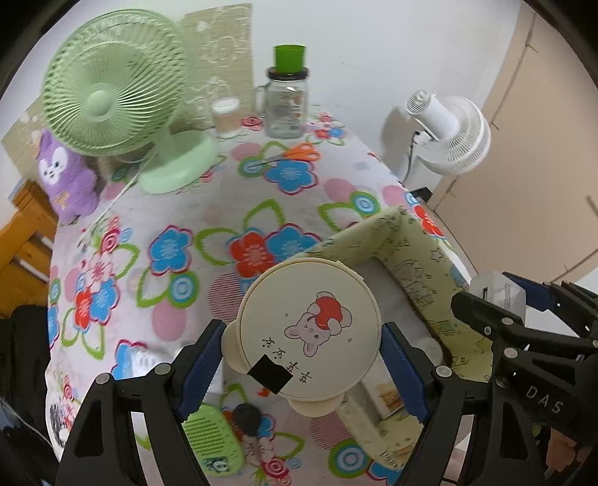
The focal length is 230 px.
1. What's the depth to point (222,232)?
11.9 in.
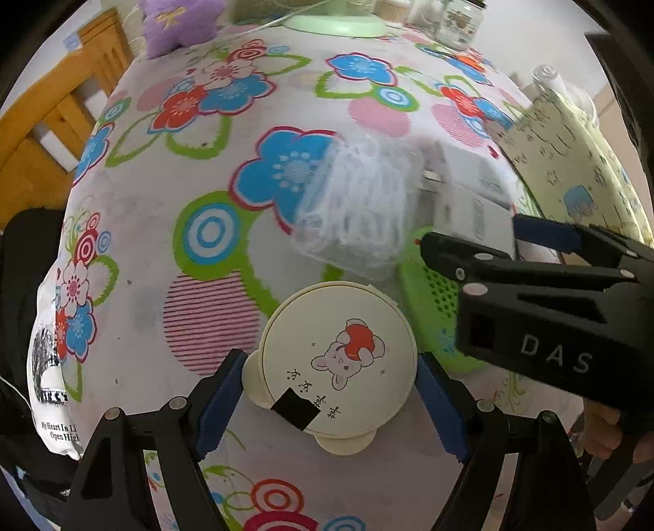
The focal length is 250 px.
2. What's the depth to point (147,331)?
4.5 in.
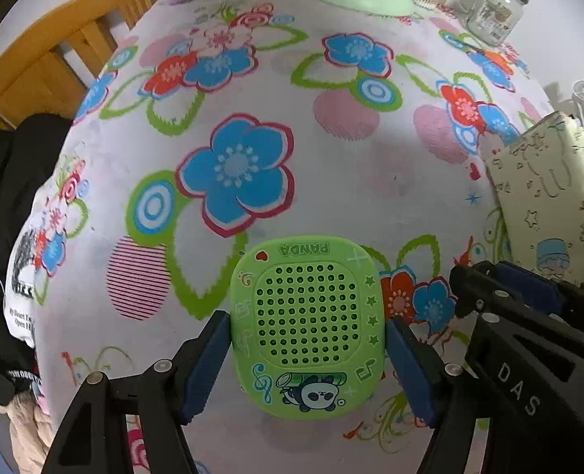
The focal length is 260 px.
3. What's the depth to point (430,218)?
6.5 in.
